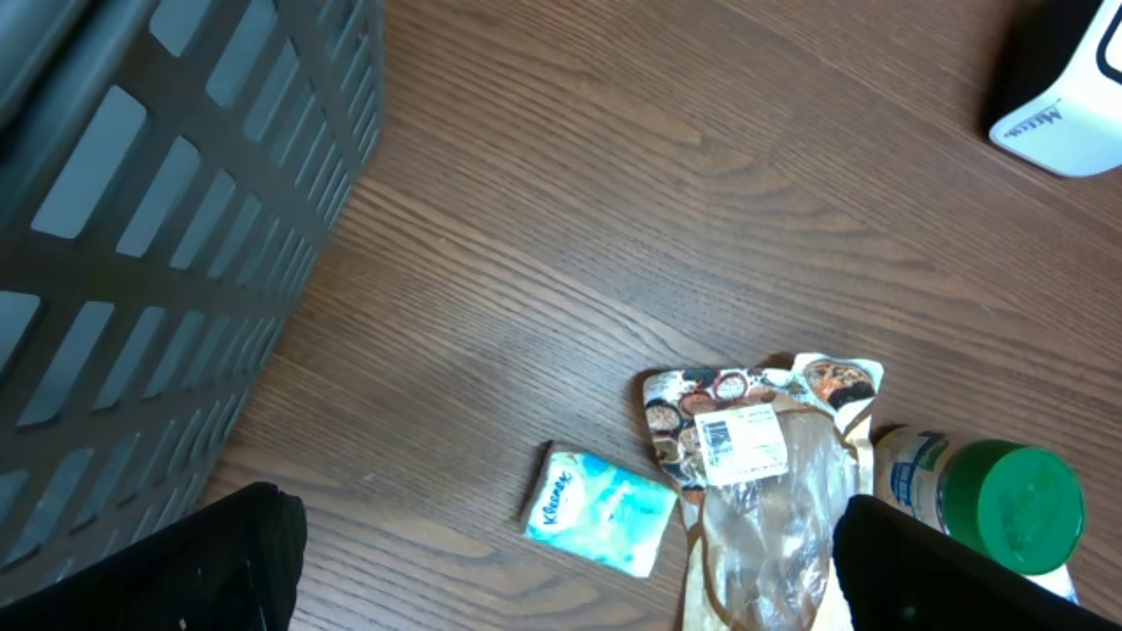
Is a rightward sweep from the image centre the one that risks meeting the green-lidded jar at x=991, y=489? Yes
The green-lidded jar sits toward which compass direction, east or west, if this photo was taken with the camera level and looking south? West
